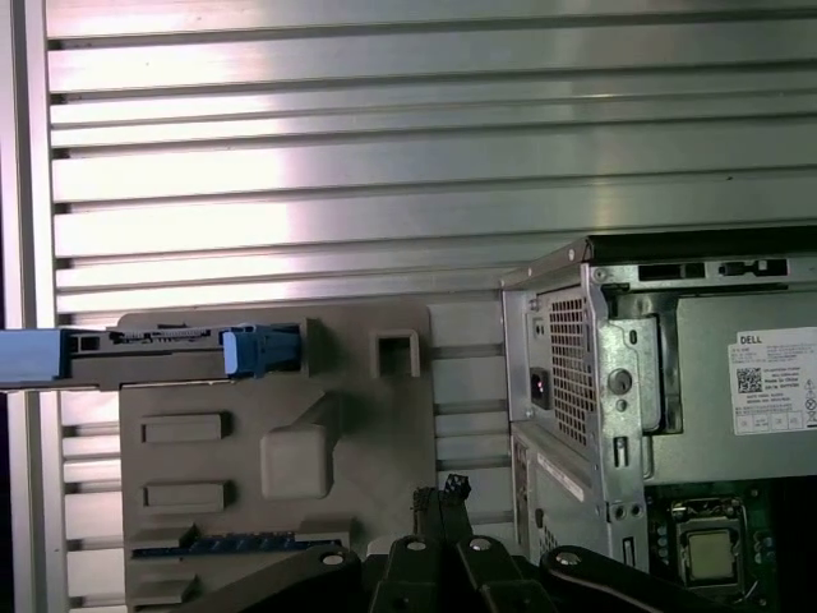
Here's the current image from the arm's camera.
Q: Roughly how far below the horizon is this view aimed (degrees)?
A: 87
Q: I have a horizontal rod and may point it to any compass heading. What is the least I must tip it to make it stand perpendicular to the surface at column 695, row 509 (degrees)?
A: 82
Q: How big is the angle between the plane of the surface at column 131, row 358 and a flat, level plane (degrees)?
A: 1
